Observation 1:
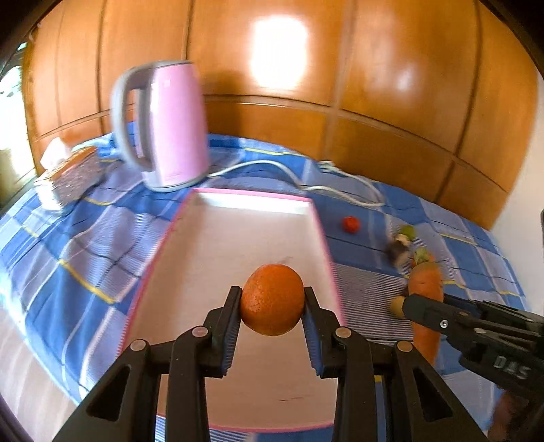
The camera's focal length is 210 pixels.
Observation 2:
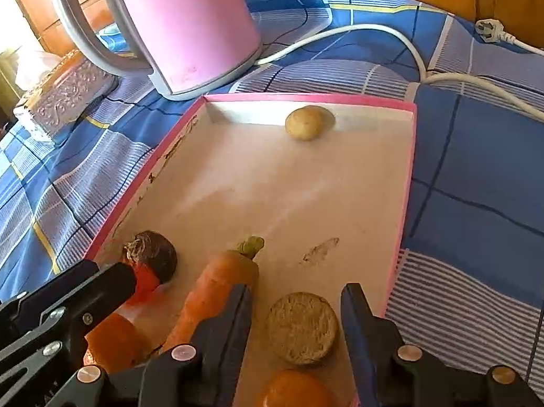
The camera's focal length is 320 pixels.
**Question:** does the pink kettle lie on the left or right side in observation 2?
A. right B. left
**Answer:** B

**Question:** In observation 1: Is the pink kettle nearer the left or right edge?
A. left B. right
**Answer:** A

